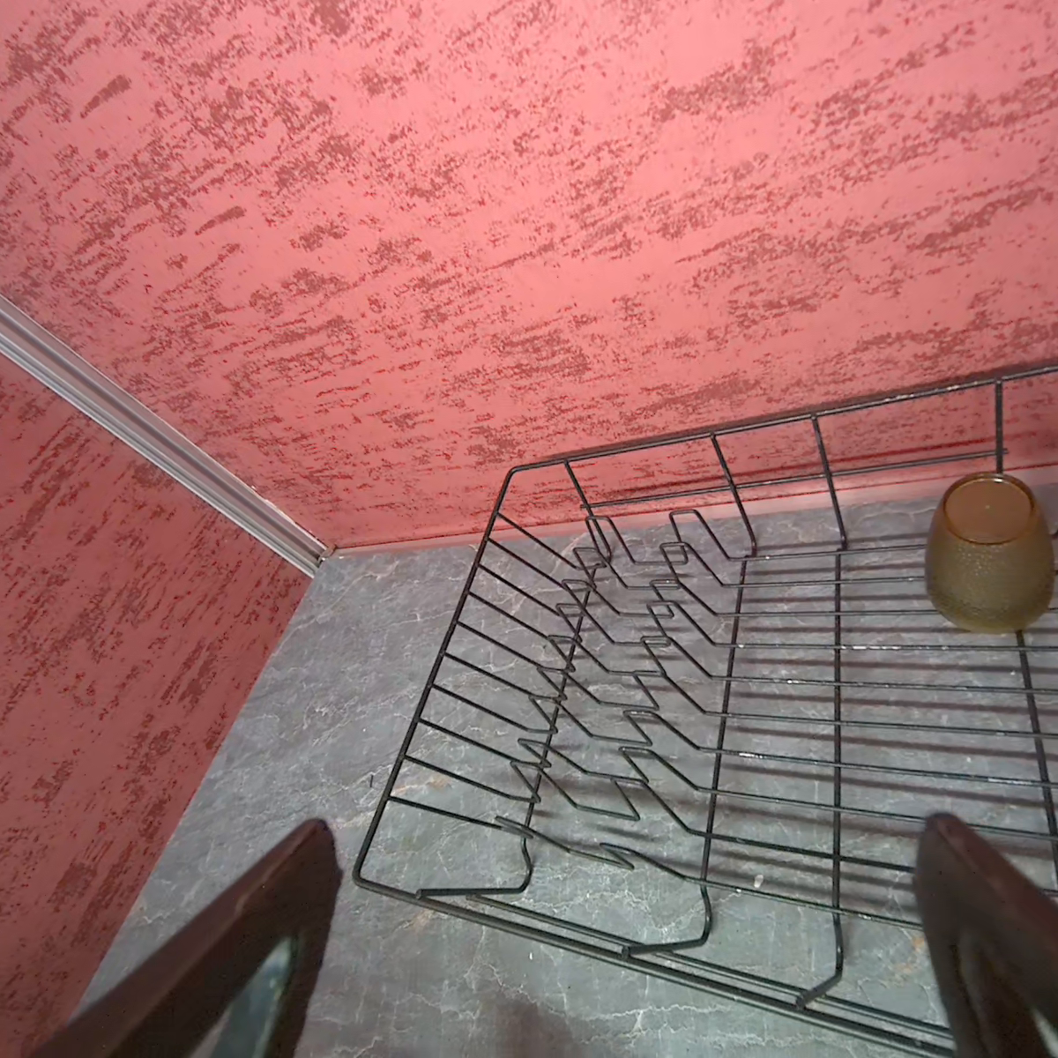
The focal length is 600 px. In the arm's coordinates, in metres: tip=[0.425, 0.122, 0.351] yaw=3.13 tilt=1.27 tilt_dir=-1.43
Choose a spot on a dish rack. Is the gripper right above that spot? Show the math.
Dish rack: pixel (707, 711)
Going straight down, the gripper lands at: (904, 1040)
Offset right in the picture ≈ -0.082 m
Offset up in the picture ≈ 0.188 m
Picture right, in the arm's axes = (cos(yaw), sin(yaw)) = (cos(3.13), sin(3.13)) = (-1.000, 0.012)
Picture up, in the arm's axes = (-sin(yaw), cos(yaw)) = (-0.012, -1.000)
Move = offset right * picture right + offset up * picture up = -0.082 * (-1.000, 0.012) + 0.188 * (-0.012, -1.000) = (0.080, -0.189) m
Target = tip + move = (0.425, 0.122) + (0.080, -0.189) = (0.505, -0.067) m
Length of the move = sqrt(0.080^2 + (-0.189)^2) = 0.205 m
Lined up (within 0.02 m)? 0.205 >= 0.02, so no
